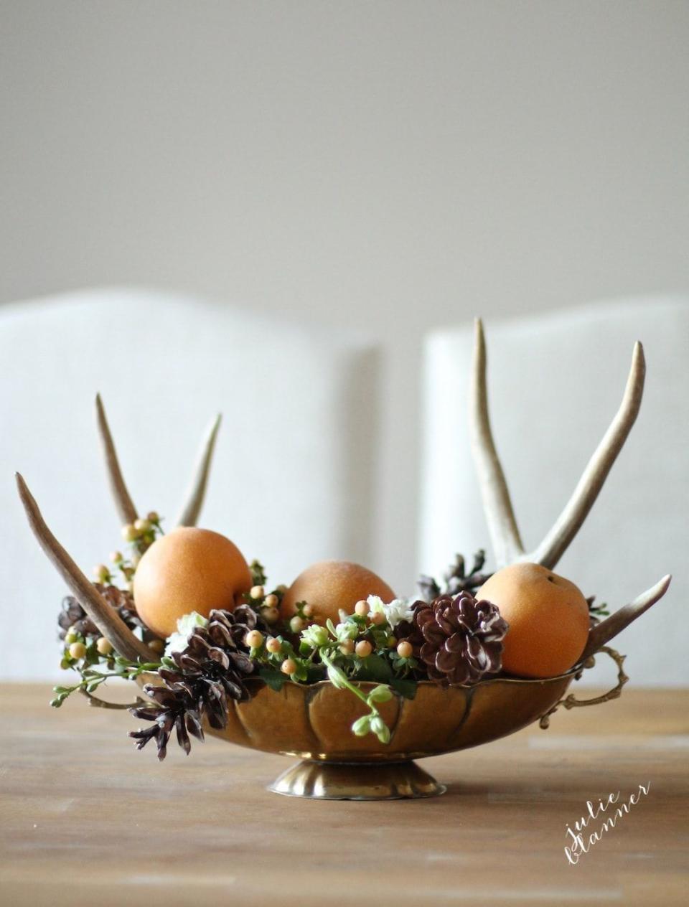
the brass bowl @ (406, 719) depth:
38.8 inches
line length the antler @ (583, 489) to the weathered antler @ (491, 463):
3.6 inches
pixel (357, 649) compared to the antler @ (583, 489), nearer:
pixel (357, 649)
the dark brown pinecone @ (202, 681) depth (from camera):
38.3 inches
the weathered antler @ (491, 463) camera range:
46.8 inches
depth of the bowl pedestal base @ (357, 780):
41.6 inches
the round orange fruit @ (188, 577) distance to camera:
40.1 inches
